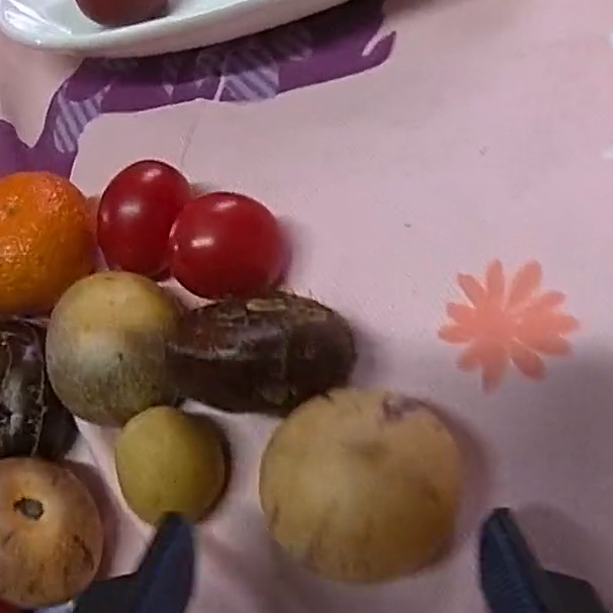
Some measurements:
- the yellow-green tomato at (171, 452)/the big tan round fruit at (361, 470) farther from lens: the yellow-green tomato
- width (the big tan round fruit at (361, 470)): 0.040 m
